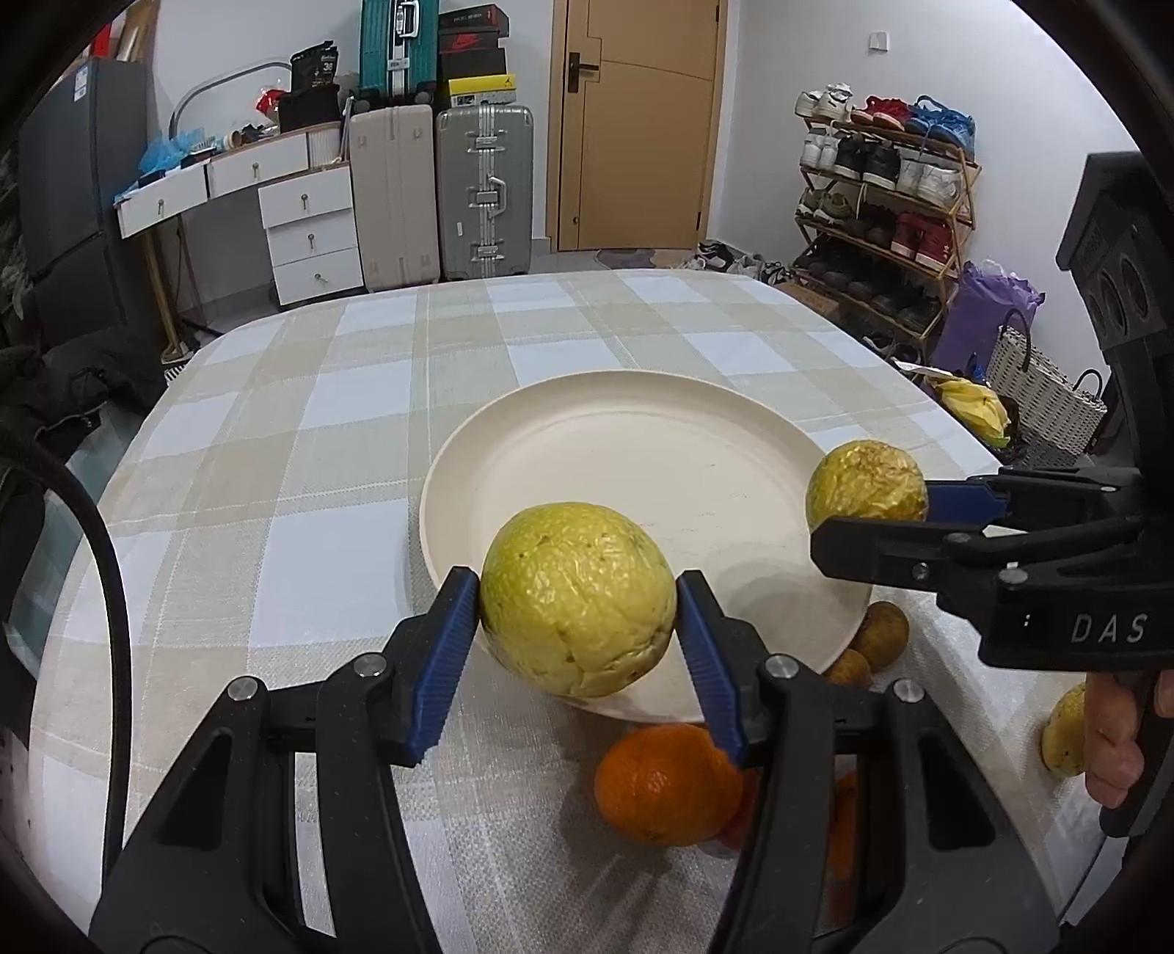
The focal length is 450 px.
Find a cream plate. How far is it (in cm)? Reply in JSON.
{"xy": [513, 441], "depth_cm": 27.1}
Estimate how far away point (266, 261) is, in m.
1.655
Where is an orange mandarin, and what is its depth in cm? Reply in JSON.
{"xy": [660, 789], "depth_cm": 10.5}
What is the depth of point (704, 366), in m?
0.390
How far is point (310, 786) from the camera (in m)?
0.121
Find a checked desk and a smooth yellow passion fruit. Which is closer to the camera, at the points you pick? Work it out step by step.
Checked desk: at (293, 441), depth: about 28.1 cm
Smooth yellow passion fruit: at (578, 599), depth: about 9.8 cm
Compare the depths: 9.8 < 28.1
Answer: smooth yellow passion fruit
